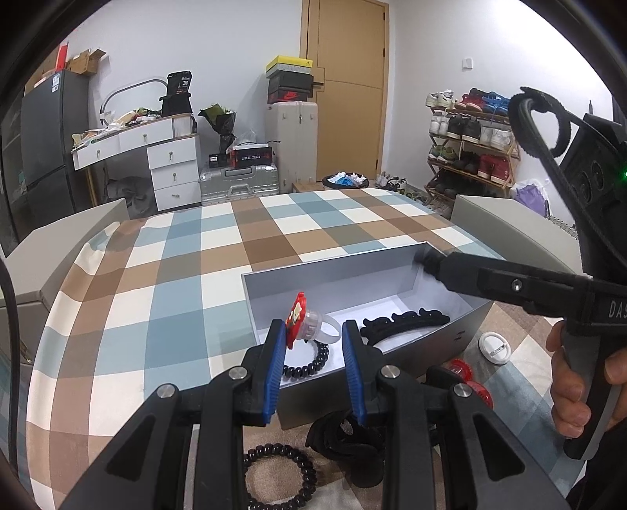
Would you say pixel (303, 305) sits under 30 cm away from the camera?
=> yes
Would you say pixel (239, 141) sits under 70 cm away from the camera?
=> no
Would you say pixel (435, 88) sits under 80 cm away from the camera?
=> no
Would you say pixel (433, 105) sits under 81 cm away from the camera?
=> no
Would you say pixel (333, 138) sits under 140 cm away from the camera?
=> no
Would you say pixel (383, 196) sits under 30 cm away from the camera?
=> no
